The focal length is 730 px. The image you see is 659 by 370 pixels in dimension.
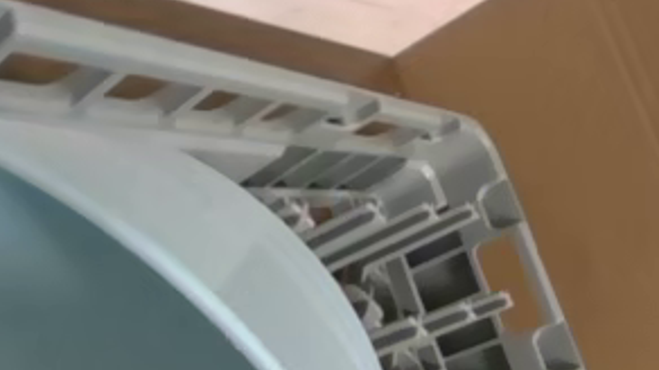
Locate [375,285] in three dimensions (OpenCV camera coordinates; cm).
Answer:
(3.0, 6.4, 46.1)

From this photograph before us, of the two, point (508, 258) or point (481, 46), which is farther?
point (481, 46)

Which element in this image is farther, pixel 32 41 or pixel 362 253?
pixel 362 253

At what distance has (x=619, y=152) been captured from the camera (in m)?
0.55

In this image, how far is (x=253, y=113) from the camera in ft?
1.02

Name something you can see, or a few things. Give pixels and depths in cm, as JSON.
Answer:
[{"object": "grey rack", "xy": [438, 287], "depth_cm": 46.7}]

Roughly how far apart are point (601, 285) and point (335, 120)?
1.011ft

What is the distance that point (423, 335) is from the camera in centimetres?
45.2

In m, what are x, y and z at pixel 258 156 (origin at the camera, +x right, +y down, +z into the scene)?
(-0.032, -0.012, 0.345)

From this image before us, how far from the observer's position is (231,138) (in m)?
0.32

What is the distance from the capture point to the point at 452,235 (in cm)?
46.5

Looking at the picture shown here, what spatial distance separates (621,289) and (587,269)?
1.19 inches

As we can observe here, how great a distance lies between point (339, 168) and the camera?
410 mm

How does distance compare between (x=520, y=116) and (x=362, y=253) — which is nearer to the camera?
(x=362, y=253)

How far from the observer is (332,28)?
0.56m

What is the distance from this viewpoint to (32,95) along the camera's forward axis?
23.5 cm

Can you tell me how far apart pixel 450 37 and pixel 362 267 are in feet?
0.88

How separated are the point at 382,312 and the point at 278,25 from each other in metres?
0.22
